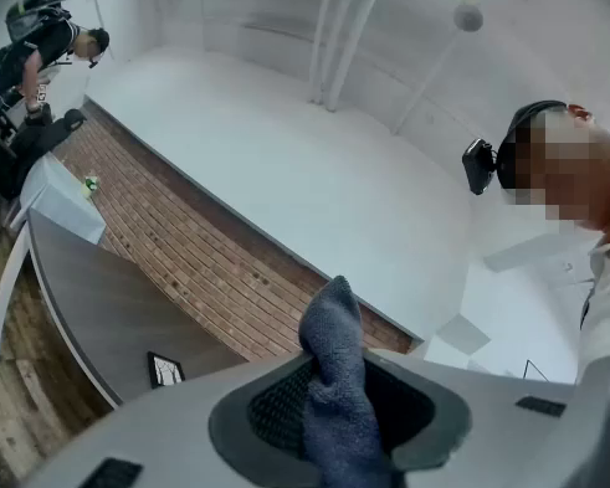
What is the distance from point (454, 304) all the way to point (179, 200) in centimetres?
201.2

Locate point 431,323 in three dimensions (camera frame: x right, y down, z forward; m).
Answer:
(0.824, 0.521, 0.995)

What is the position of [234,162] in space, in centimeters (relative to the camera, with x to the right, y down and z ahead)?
(-51.0, -58.3, 128.1)

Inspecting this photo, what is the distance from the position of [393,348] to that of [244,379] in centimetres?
132.6

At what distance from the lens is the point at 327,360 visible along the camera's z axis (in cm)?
8.9

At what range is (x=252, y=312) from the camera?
1069 mm

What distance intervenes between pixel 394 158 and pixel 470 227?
961mm

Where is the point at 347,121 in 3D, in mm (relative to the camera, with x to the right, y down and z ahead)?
(371, -1191, 1616)

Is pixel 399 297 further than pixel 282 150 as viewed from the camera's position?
No

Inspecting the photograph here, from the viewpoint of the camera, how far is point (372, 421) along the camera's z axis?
0.07m

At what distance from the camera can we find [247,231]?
49.09 inches

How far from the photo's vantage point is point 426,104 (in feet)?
4.23

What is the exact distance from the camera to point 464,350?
2.920ft

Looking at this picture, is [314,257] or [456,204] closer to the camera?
[314,257]

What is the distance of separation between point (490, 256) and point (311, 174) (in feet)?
4.72

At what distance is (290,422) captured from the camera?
0.230ft

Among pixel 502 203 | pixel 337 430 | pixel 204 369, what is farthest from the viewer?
pixel 502 203

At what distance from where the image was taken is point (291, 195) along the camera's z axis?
48.16 inches

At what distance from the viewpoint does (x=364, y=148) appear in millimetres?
1495

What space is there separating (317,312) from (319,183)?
4.188 feet

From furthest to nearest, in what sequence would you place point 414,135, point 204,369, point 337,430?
point 414,135, point 204,369, point 337,430

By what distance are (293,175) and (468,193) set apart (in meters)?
1.82

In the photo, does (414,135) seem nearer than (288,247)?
No
